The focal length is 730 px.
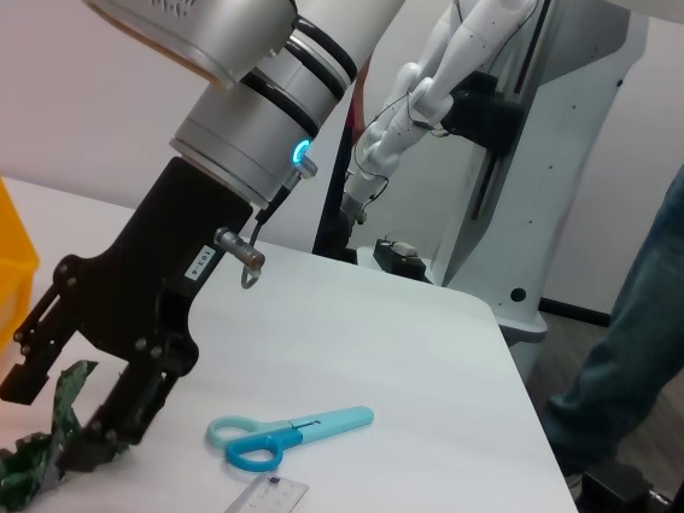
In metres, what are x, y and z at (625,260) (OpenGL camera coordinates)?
(1.140, -0.015, -2.975)

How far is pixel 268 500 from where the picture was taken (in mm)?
404

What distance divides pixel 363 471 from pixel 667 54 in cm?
266.3

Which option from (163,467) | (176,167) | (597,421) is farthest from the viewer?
(597,421)

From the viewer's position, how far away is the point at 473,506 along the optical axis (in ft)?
1.468

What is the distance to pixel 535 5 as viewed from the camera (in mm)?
1753

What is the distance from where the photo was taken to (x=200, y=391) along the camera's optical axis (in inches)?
19.16

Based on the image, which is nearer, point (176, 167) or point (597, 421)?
point (176, 167)

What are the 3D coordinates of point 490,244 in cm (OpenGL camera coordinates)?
(41.6, 3.4, -206.2)

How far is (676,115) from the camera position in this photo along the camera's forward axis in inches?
108.53

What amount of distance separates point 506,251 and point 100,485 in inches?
70.34

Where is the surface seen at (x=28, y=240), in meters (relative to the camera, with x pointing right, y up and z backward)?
(-0.194, 0.010, -0.459)

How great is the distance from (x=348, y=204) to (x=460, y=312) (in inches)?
51.84

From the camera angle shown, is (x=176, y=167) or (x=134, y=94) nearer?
(x=176, y=167)

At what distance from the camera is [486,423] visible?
544 millimetres

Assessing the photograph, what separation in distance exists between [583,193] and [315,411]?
8.490 feet

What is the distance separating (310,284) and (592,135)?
1.448 m

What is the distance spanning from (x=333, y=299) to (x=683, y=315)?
3.050 ft

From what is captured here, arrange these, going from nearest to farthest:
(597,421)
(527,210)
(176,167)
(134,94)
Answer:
1. (176,167)
2. (134,94)
3. (597,421)
4. (527,210)

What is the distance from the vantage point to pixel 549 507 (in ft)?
1.529

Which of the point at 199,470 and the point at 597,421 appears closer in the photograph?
the point at 199,470

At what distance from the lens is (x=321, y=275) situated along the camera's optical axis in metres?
0.729

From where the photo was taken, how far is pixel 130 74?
2.437 feet
